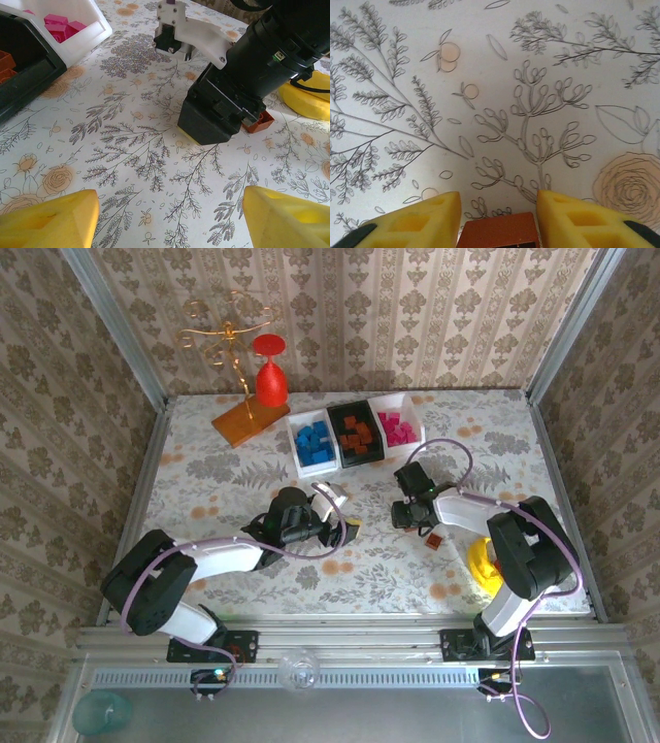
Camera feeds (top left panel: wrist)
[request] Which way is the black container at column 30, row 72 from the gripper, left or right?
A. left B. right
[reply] A
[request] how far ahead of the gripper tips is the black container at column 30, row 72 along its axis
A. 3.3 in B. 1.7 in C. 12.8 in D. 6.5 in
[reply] D
